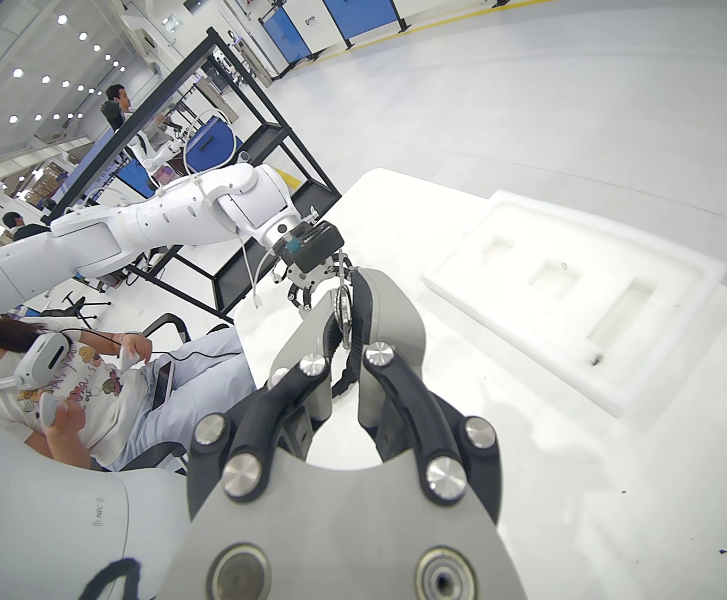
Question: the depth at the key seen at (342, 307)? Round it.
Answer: 11 cm or so.

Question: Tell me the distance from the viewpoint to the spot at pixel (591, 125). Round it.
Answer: Estimated at 110 cm.

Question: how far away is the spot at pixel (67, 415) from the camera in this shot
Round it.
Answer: Approximately 61 cm.

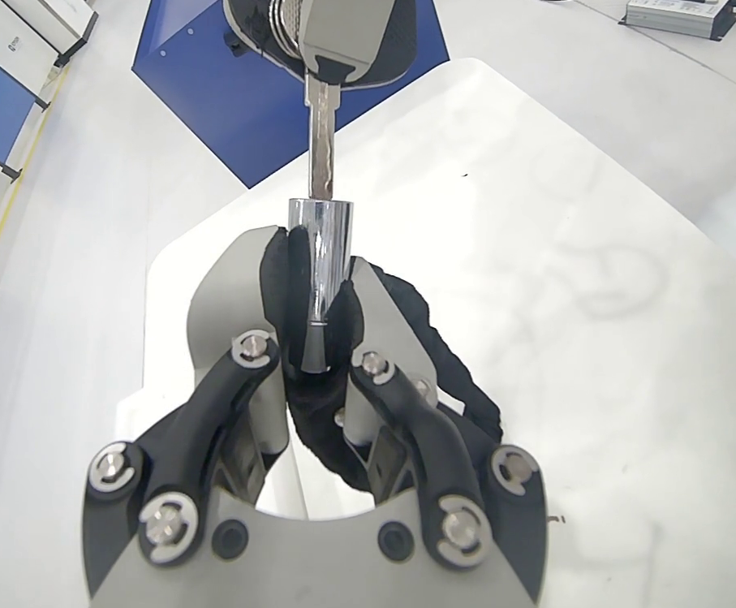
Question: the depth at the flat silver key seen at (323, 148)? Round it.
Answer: 11 cm or so.

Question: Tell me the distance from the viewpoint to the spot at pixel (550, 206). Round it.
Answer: Estimated at 38 cm.

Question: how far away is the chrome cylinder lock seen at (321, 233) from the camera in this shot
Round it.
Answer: Approximately 11 cm.

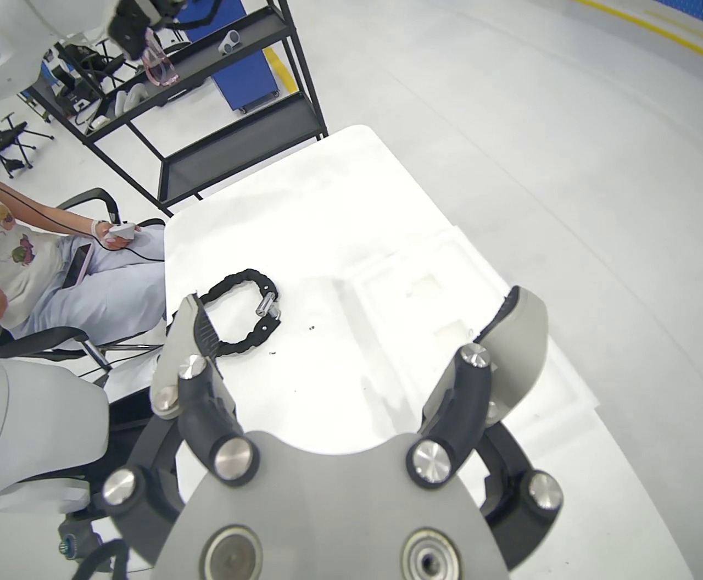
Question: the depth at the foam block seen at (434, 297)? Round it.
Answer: 40 cm or so.

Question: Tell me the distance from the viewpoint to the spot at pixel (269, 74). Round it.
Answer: Estimated at 182 cm.

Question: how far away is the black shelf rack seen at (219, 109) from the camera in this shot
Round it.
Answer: Approximately 202 cm.

